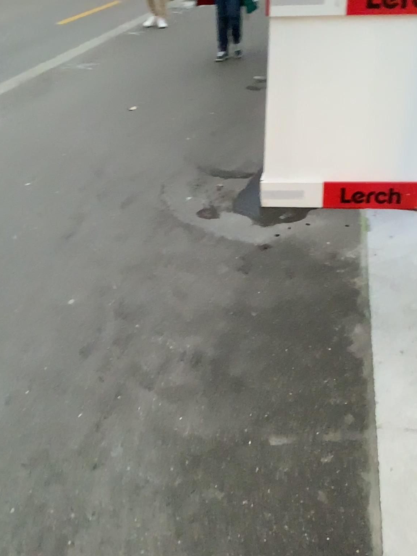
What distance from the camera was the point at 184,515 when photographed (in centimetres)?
157

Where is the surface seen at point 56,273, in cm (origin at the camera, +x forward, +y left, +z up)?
(267, 70, 2)

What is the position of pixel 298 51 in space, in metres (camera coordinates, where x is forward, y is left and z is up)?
(2.68, -0.43, 1.08)

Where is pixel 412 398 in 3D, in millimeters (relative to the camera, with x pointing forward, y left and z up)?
(1878, -658, -388)

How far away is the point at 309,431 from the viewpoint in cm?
178

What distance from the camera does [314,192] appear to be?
305 cm

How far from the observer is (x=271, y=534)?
4.93ft

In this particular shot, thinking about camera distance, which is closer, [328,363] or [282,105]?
[328,363]

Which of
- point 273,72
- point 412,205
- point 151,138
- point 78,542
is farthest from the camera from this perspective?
point 151,138

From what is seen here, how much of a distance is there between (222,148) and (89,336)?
6.89ft

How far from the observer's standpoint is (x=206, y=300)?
241cm

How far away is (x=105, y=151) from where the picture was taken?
4.03 m

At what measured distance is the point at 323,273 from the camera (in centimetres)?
253

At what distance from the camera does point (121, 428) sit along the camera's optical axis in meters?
1.83

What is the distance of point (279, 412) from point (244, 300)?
0.64 m

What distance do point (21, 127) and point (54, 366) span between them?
121 inches

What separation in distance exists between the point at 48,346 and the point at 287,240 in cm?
124

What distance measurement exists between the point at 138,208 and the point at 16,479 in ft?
5.92

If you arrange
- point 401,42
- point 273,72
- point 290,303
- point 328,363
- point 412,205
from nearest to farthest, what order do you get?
1. point 328,363
2. point 290,303
3. point 401,42
4. point 273,72
5. point 412,205

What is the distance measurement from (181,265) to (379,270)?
0.89 metres

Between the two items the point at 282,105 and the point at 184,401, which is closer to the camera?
the point at 184,401

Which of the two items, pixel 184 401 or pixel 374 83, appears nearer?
pixel 184 401

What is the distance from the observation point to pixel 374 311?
2.28 meters
